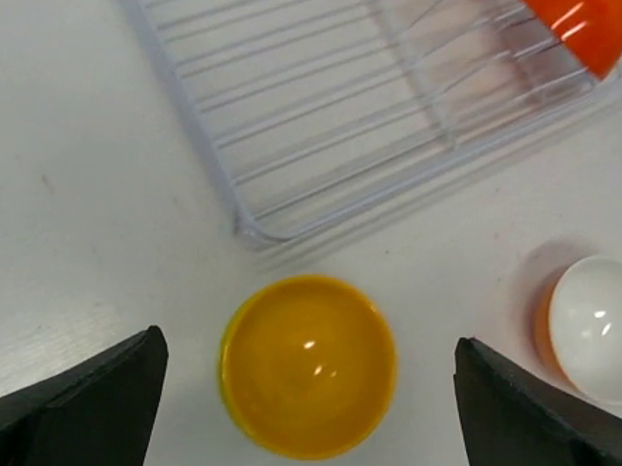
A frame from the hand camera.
Prompt: With the camera held level facing north, which way from centre lies the white-inside bowl seen at (608, 328), east or west?
Response: East.

Prompt: Which way does the white-inside bowl seen at (608, 328) travel if it's shoved outward, away from the photo's middle, left or right?
Response: Right.

